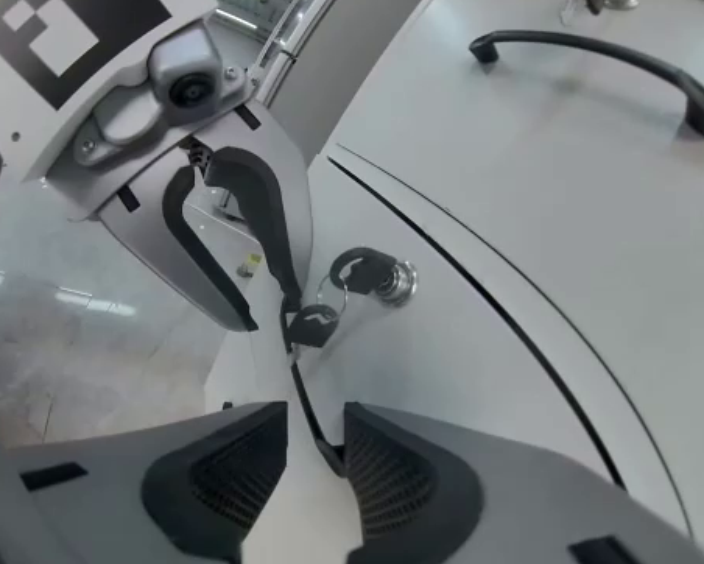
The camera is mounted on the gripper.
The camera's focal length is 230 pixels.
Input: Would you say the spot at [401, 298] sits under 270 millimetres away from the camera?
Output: Yes.
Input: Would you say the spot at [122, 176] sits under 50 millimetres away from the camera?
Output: No.
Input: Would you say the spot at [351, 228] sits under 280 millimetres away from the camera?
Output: Yes.
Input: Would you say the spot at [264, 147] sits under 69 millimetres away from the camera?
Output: No.
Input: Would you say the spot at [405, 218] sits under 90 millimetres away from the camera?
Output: No.
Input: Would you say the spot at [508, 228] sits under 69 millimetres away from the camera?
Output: No.
